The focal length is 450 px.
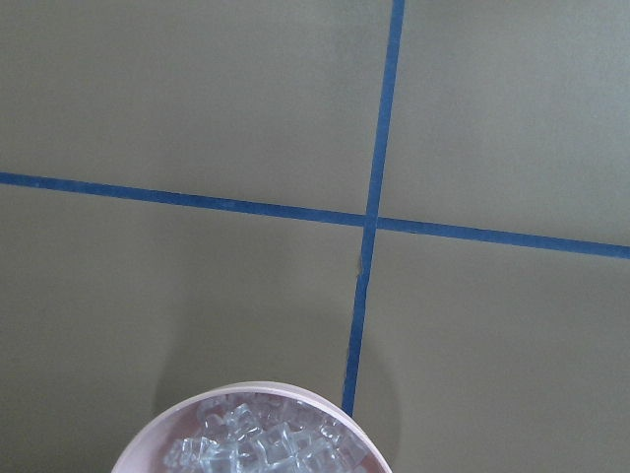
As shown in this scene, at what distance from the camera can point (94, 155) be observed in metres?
0.395

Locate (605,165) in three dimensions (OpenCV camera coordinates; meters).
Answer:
(0.241, -0.058, 0.378)

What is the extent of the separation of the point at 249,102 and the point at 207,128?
0.043 metres

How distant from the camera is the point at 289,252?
38.7 centimetres

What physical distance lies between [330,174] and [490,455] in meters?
0.270

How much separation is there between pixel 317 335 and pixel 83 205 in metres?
0.232

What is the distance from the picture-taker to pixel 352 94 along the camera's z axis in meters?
0.387

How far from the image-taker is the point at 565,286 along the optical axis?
0.378 metres

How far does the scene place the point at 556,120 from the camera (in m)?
0.380

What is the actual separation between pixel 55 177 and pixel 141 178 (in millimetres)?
76

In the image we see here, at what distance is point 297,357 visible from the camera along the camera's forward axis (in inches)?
15.18

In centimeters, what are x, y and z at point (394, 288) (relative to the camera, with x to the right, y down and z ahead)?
(6.6, 4.5, 38.4)

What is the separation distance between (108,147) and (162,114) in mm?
55

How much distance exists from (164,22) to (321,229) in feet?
0.738

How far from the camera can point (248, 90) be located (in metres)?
0.390

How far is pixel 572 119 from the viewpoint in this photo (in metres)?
0.380

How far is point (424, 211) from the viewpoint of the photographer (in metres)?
0.384

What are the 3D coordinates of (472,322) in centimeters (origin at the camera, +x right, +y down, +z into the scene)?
(13.1, 7.3, 38.1)
